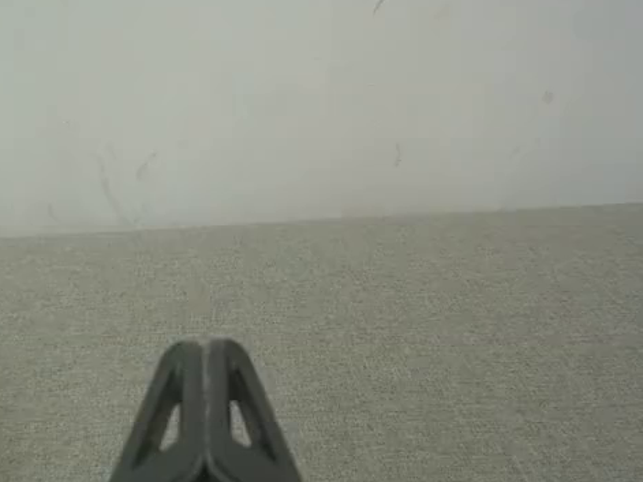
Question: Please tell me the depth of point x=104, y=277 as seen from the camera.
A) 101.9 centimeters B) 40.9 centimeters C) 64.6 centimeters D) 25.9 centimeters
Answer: B

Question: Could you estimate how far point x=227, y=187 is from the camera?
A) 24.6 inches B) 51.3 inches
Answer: A

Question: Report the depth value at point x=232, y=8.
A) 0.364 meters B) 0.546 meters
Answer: B

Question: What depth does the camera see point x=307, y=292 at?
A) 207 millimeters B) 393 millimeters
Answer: B

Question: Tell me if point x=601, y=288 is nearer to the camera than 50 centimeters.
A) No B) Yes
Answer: B

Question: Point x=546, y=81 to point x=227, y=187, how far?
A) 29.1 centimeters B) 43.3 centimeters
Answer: A

